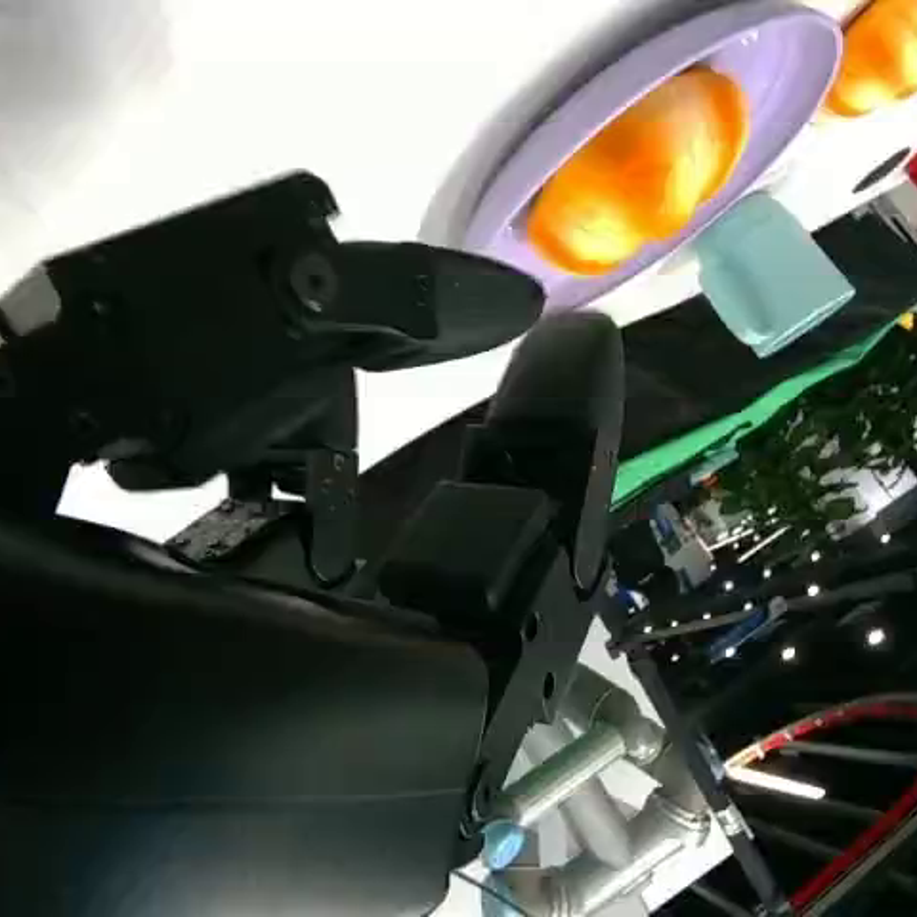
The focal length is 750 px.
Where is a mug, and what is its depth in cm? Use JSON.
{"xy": [767, 272], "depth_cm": 50.5}
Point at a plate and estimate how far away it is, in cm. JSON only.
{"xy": [782, 58], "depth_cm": 31.4}
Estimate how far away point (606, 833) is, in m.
1.684
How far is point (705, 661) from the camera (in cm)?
560.1
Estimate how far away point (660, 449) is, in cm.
102.9
